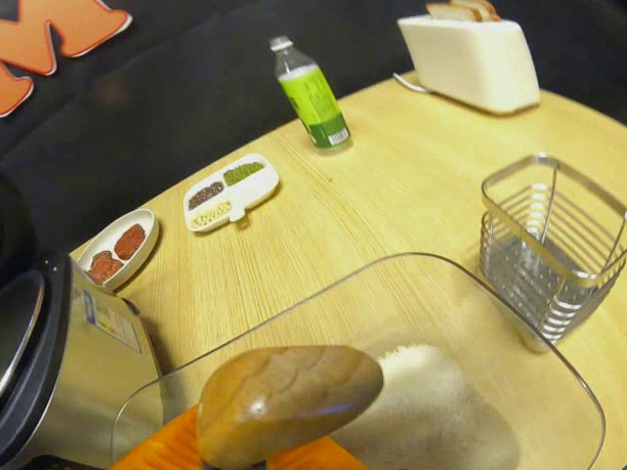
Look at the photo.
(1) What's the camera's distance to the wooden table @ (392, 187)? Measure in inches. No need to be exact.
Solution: 14
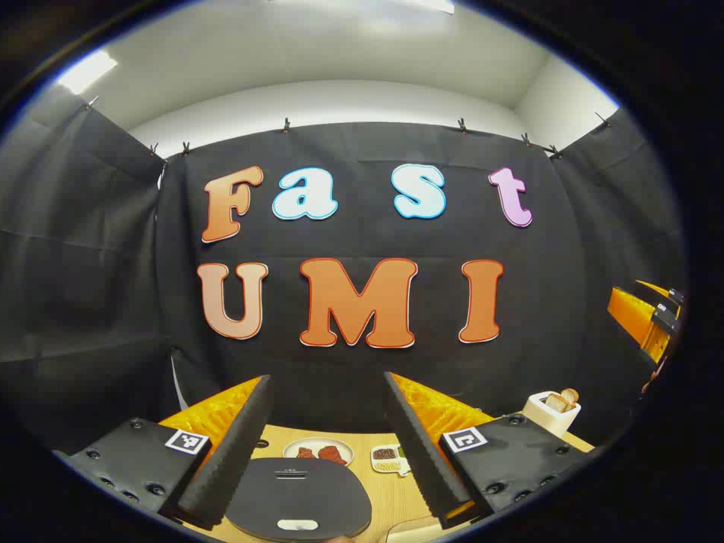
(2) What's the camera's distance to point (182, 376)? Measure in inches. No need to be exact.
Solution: 31
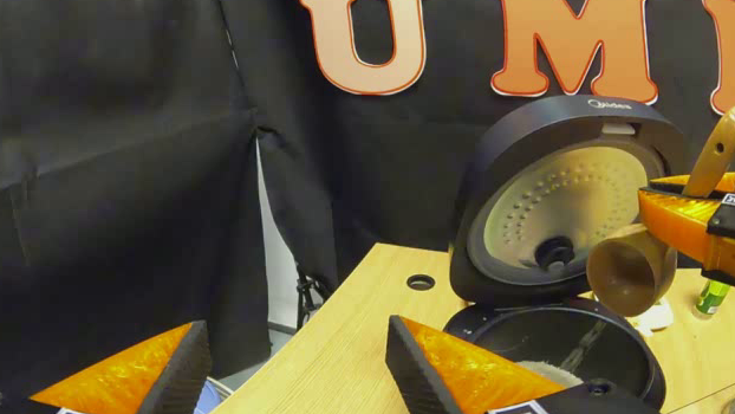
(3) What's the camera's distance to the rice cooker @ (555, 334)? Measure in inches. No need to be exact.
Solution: 15
